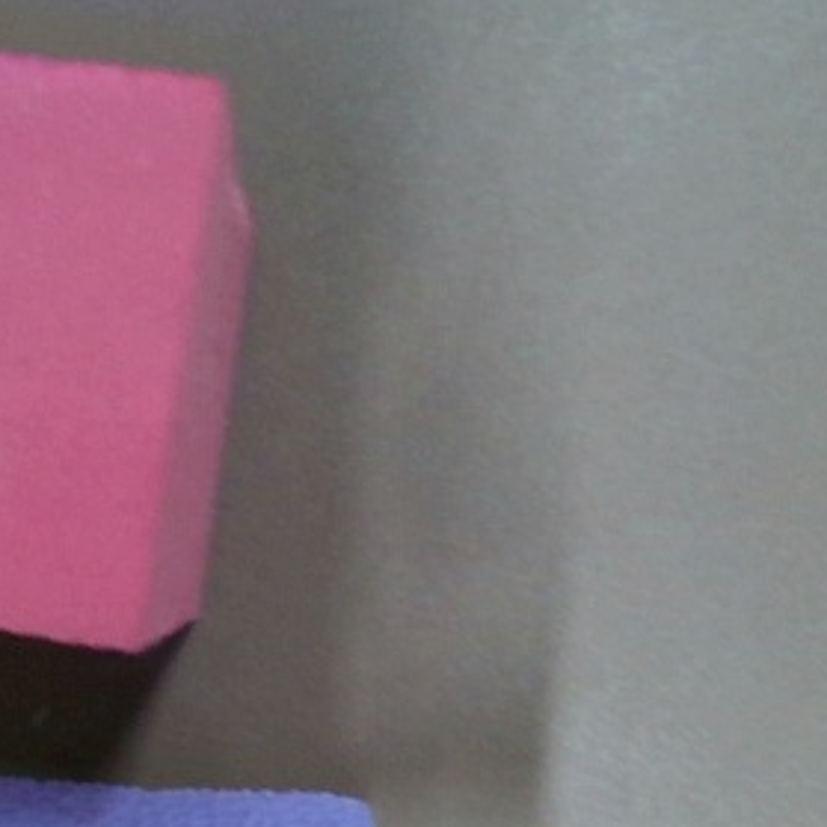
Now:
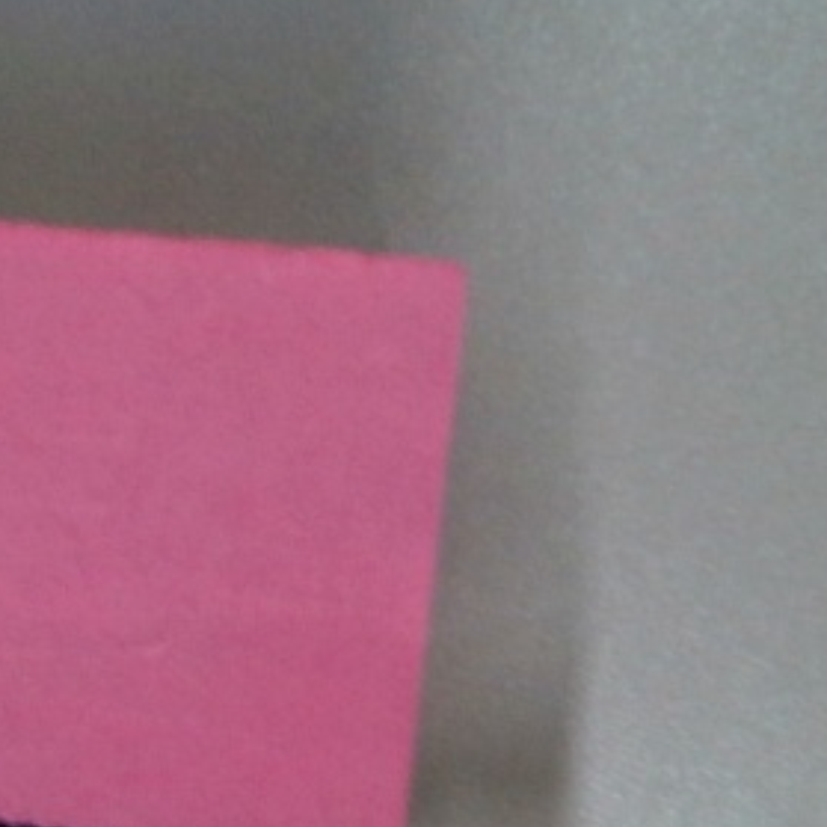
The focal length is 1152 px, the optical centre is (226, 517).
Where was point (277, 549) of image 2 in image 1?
[38, 338]
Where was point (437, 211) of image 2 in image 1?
[269, 95]
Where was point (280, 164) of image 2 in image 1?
[123, 45]
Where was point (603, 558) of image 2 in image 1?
[413, 427]
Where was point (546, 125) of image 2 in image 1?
[374, 17]
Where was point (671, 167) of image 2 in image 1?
[488, 60]
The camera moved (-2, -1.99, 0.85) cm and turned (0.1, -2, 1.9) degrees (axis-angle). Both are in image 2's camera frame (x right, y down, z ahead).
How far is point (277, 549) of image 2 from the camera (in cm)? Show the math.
Same point in image 1: (38, 338)
Lens distortion: small
Without the rotation = (38, 338) rotated by (-0.1, 2, -1.9) degrees = (73, 347)
Parallax in x = 73 - 277 = -204 px
Pixels from centre = 73 - 226 = -153 px
Depth = (focal length * move right - pixels from centre * move ahead) / parallax = (1152 * (-2) - (-153) * 0.85) / (-204) = (-2304 - (-130.05)) / (-204) = -2173.95 / (-204) = 10.7 cm
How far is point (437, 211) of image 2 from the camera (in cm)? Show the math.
Same point in image 1: (269, 95)
Lens distortion: small
Without the rotation = (269, 95) rotated by (-0.1, 2, -1.9) degrees = (295, 95)
Parallax in x = 295 - 437 = -142 px
Pixels from centre = 295 - 226 = 69 px
Depth = (focal length * move right - pixels from centre * move ahead) / parallax = (1152 * (-2) - 69 * 0.85) / (-142) = (-2304 - 58.65) / (-142) = -2362.65 / (-142) = 16.6 cm
